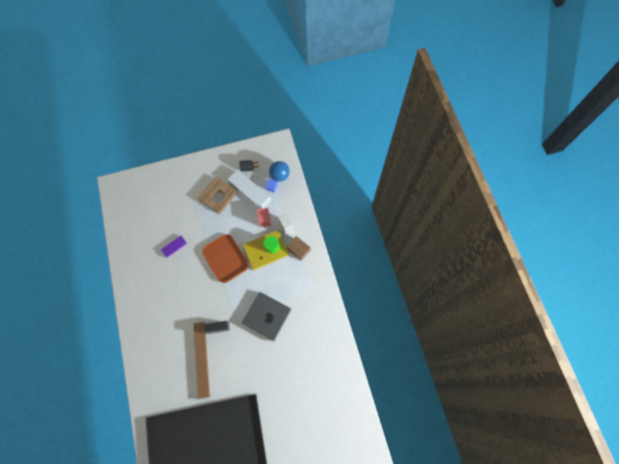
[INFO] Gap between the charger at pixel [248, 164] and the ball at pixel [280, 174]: 34 millimetres
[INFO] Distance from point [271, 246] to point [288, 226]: 68 millimetres
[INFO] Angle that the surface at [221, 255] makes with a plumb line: 90 deg
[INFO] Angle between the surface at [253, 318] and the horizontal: 0 deg
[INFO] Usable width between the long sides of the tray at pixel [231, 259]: 86 millimetres
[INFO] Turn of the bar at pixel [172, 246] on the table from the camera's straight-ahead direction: 54 deg
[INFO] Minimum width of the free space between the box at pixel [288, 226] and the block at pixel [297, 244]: 18 millimetres
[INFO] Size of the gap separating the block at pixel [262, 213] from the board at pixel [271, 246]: 22 millimetres
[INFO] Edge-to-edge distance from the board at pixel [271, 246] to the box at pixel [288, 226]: 10 millimetres
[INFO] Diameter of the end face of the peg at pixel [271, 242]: 37 millimetres
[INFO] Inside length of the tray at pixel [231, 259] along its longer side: 111 millimetres
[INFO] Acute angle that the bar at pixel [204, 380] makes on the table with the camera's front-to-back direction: 6 deg
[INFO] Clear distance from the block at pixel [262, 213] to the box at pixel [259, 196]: 9 millimetres
